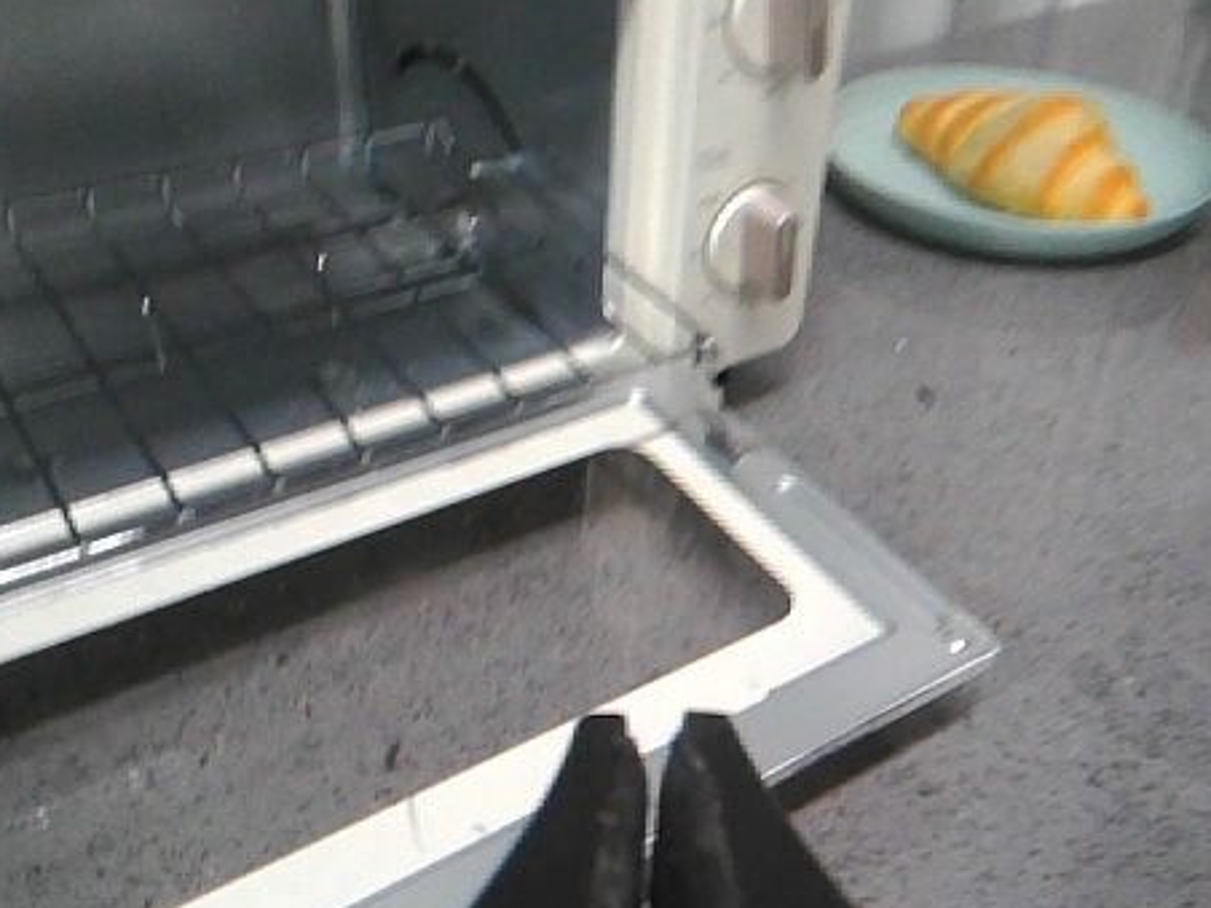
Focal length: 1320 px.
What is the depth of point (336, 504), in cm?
38.3
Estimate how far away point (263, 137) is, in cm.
53.3
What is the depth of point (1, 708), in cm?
35.5
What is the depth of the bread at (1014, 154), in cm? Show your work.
Physical size ≈ 9.6 cm
Edges: (920, 154), (1118, 154)
Size in the image = 1118 - 920 = 198 px
Depth = focal length · physical size / size in the image = 1320 · 9.6 / 198 = 64.0 cm
